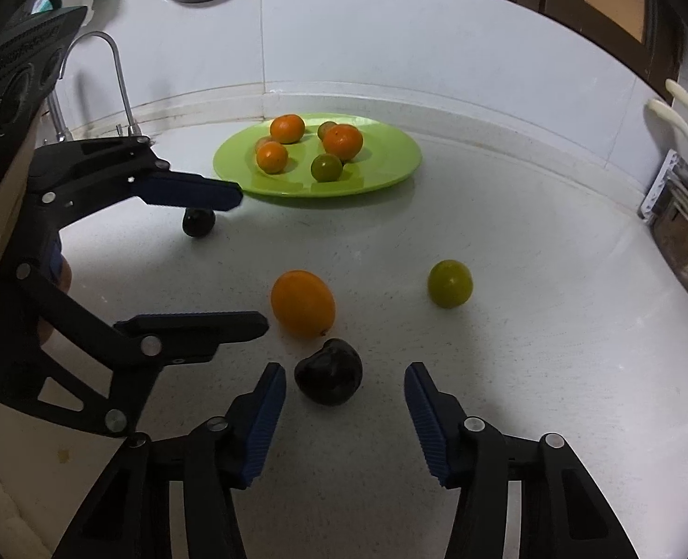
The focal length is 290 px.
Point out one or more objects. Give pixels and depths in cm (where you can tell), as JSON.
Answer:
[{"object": "tap", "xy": [120, 80]}, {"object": "green fruit", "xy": [450, 283], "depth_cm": 15.9}, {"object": "green plate", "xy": [387, 156], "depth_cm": 28.3}, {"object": "dark fruit", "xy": [327, 371], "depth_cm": 11.9}]

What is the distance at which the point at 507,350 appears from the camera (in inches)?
5.99

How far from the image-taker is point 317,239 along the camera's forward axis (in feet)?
0.681

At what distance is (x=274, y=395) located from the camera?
9.8cm

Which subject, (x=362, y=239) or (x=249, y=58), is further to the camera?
(x=249, y=58)

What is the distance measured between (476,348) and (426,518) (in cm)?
9.9

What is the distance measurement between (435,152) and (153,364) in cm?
36.3

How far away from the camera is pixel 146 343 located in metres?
0.076

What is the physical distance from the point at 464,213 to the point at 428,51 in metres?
0.256

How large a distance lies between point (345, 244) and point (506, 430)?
15.9 cm

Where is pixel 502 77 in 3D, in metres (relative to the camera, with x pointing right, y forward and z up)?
(0.221, 0.285, 0.287)

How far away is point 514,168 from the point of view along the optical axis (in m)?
0.330

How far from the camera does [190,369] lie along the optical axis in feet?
0.450

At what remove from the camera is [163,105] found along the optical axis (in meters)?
0.389

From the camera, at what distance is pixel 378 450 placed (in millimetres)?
116

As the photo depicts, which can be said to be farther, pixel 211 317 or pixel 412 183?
pixel 412 183

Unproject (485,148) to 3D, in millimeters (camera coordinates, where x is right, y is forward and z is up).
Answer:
(210, 362, 198)

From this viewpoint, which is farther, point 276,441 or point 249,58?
point 249,58
